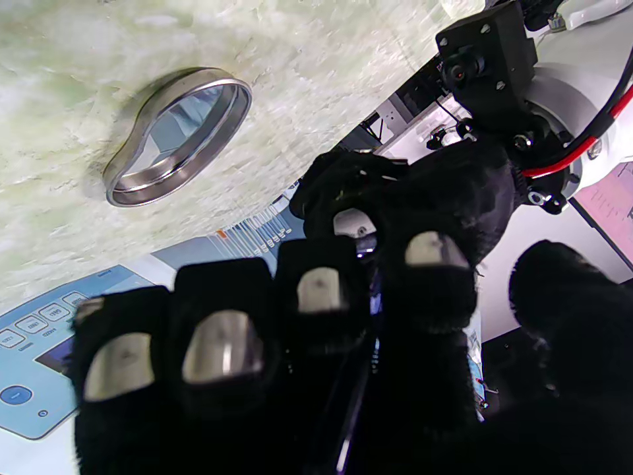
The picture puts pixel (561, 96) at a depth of 18.1 centimeters.
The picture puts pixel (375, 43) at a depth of 51.5 centimeters.
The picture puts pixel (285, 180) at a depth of 91.4 centimeters.
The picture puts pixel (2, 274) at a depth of 40.7 centimeters.
